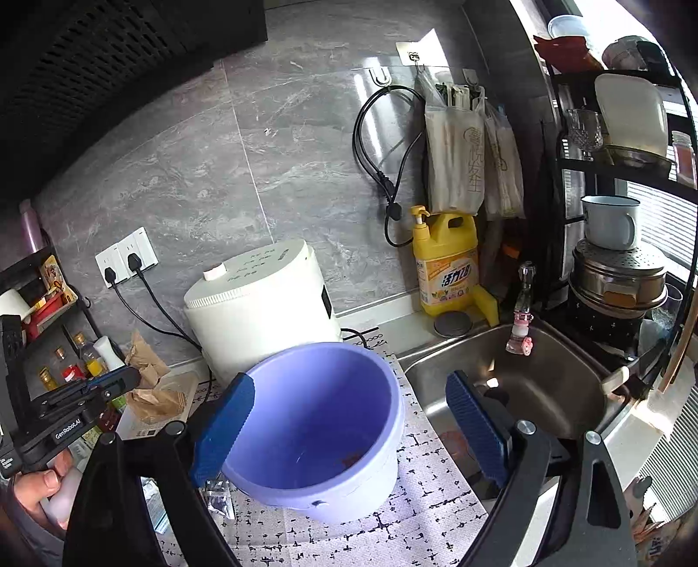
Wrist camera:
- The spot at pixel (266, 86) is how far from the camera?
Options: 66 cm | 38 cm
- 38 cm
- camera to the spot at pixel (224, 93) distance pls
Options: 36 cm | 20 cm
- 36 cm
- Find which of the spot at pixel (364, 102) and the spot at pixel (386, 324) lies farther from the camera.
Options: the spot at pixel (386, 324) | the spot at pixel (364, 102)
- the spot at pixel (386, 324)
